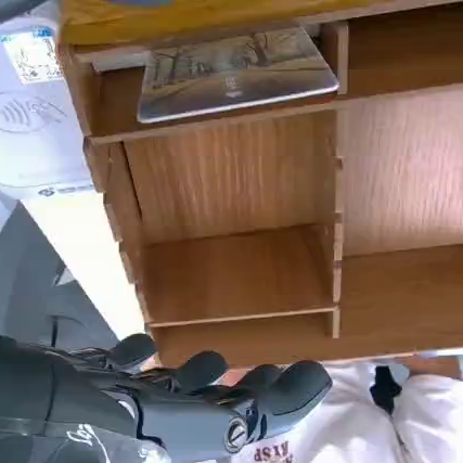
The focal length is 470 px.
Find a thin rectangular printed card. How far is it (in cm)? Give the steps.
Location: (236, 73)
Edge pixels: (142, 87), (321, 56)
Span in pixels = √((321 − 142)² + (87 − 56)²) = 182 px
Real span ≈ 5.3 cm
Depth = focal length × real span / span in pixels = 470 × 5.3 / 182 = 13.7 cm
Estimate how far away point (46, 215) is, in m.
0.360
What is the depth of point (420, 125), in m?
0.223
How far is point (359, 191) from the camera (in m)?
0.247
